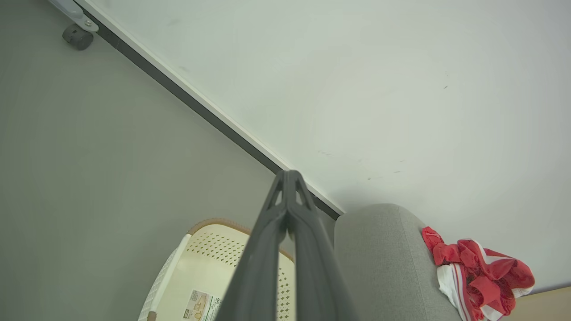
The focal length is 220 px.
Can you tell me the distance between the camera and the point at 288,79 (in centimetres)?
59.2

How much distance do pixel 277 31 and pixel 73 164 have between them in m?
0.538

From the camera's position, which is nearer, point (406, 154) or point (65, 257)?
point (65, 257)

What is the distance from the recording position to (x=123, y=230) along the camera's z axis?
418 millimetres

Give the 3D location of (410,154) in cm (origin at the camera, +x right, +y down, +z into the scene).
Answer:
(40.2, -4.9, 68.9)

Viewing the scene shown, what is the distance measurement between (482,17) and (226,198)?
769 mm

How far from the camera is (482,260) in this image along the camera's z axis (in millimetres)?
514

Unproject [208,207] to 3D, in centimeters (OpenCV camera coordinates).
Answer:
(-21.0, 10.3, 57.6)

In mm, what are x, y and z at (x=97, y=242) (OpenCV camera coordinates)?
(-351, 135, 378)

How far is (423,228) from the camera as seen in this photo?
0.614 metres

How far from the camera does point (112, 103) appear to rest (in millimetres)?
517

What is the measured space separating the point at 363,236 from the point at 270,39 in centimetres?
60.3

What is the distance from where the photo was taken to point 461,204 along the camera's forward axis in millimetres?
794

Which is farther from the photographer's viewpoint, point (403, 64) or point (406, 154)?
point (406, 154)

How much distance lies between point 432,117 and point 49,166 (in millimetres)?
910

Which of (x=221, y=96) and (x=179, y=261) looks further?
(x=221, y=96)

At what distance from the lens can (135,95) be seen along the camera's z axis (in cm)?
57.1

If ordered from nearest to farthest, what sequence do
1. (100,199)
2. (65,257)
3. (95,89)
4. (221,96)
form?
(65,257)
(100,199)
(95,89)
(221,96)

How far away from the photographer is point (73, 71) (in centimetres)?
48.1

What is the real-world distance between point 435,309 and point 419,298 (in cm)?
3.6

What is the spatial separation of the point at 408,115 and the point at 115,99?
2.601 ft

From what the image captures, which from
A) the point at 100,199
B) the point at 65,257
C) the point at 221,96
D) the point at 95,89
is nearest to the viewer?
the point at 65,257

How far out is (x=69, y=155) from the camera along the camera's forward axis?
409 mm
